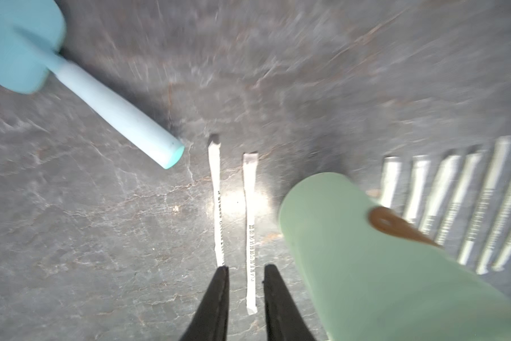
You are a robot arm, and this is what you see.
Q: How far should the fingers shift up or down, in the wrist frame, to be in line with the teal trowel at column 16, row 30?
A. down 0.108m
B. up 0.108m
A: B. up 0.108m
Q: Where does the teal trowel at column 16, row 30 sit laterally compared with the fingertips?
A. left 0.159m
B. right 0.159m
A: A. left 0.159m
Q: How far am I from the light-blue tool handle at column 137, row 127, measured at the fingertips?
A. 0.129m
B. 0.340m
C. 0.209m
D. 0.079m
A: A. 0.129m
Q: How far must I push the gripper forward so the fingertips line up with the teal trowel at column 16, row 30?
A. 0.190m
B. 0.051m
C. 0.364m
D. 0.099m
A: D. 0.099m
